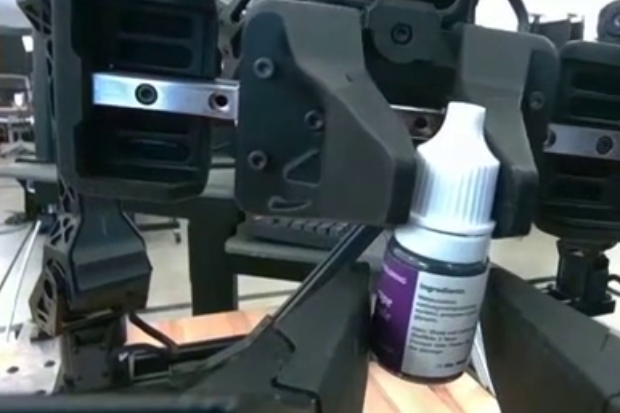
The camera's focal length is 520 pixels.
With the gripper opened to 0.2 inches, will the small bottle fit between the fingers? -> no
Could you tell me whether the white cap would fit into a gap 1 inch wide? -> yes
What does the white cap measure lengthwise? Give it in inches. -> My estimate is 0.9 inches.
Need depth of the white cap from the camera. Give it in inches. -> Depth: 3.2 inches.
How long is the small bottle in actual size? Give it in inches. -> Looks like 1.9 inches.
